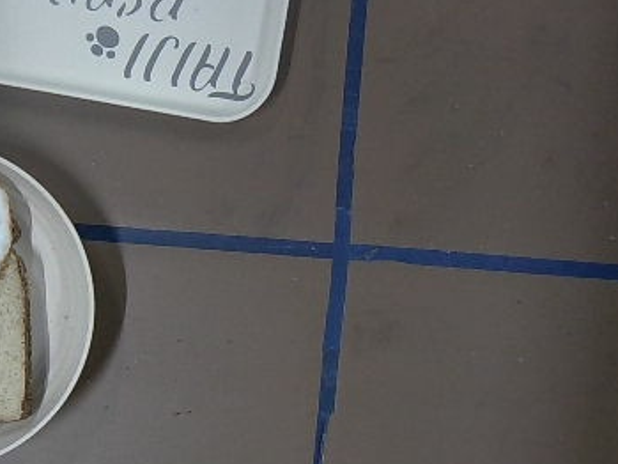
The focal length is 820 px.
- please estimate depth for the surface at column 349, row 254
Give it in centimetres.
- 51.3 centimetres
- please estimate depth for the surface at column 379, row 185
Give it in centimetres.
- 51.3 centimetres
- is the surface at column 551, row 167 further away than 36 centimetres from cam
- yep
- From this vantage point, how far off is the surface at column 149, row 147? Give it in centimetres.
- 50.7 centimetres
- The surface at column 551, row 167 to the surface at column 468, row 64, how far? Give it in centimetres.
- 8.2 centimetres
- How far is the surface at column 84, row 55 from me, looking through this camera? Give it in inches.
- 19.7 inches
